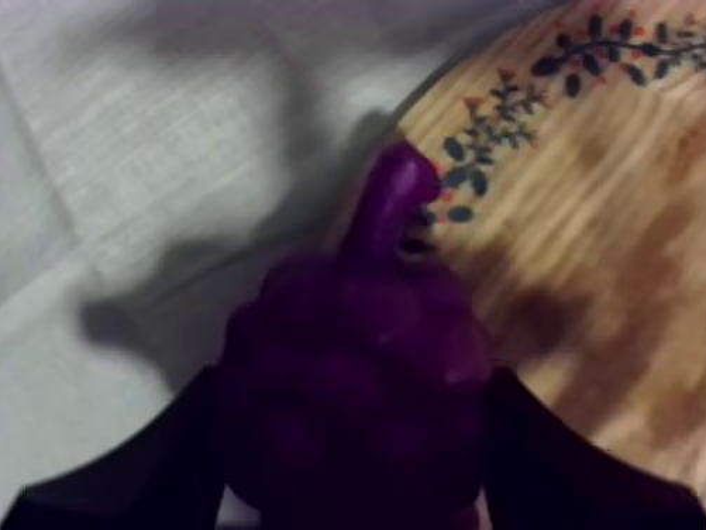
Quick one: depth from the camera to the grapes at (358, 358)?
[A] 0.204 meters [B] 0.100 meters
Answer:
B
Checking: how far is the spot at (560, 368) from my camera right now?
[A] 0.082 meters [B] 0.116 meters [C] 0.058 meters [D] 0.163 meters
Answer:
D
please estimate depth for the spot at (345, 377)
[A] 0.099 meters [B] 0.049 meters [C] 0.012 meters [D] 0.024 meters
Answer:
A
